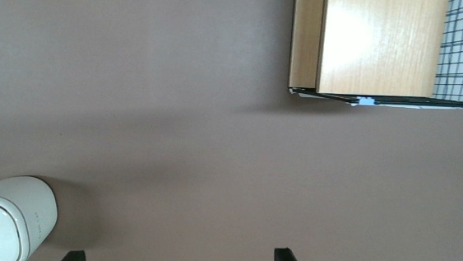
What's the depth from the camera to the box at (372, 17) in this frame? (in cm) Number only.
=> 40.7
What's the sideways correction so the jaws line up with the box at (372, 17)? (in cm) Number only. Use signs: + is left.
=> -22.7
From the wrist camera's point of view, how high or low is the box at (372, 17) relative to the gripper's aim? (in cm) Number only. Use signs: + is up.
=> 17.4
